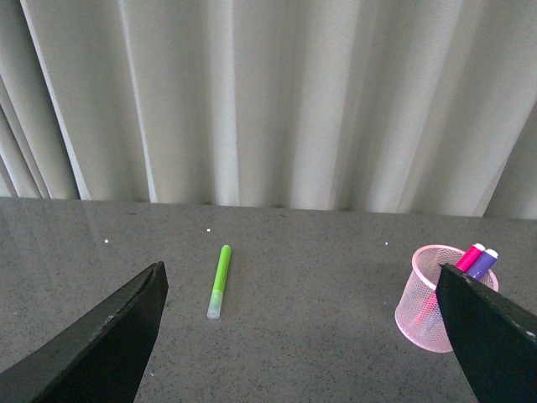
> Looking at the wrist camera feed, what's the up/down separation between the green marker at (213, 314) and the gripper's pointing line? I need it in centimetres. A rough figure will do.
down by 26 centimetres
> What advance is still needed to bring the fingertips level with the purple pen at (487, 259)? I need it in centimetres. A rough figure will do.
19 centimetres
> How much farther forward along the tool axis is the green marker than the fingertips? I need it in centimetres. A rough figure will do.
22 centimetres
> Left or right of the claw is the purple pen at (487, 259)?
right
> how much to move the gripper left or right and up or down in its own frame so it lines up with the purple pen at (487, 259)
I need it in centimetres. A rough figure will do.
right by 22 centimetres and down by 15 centimetres
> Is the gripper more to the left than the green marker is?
no
